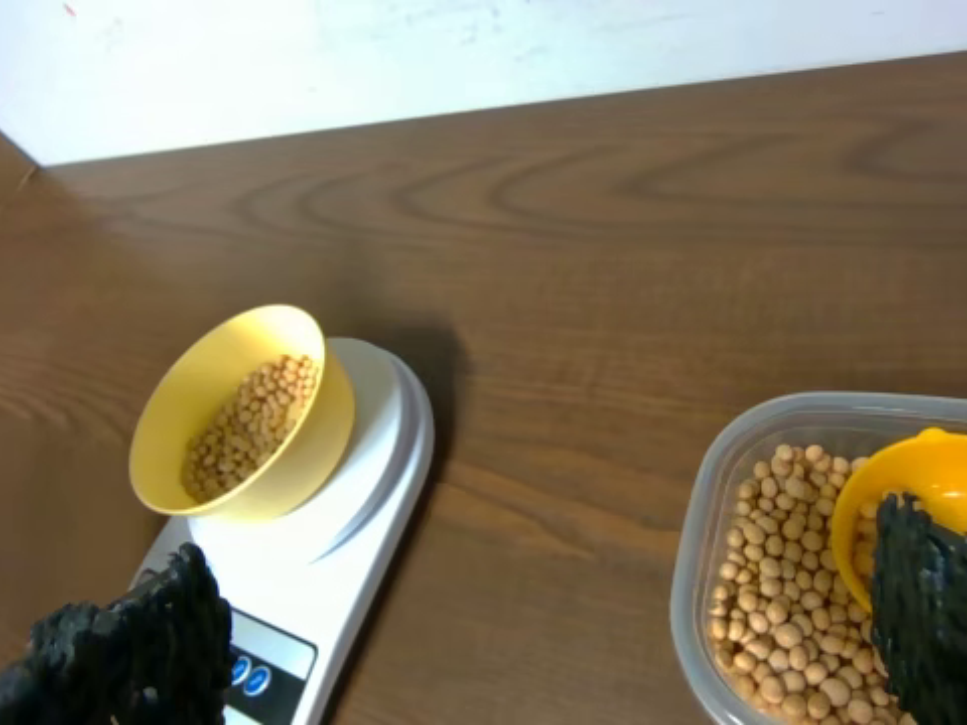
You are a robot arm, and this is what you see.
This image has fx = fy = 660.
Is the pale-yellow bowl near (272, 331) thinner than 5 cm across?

no

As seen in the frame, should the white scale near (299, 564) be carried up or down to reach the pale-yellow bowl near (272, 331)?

up

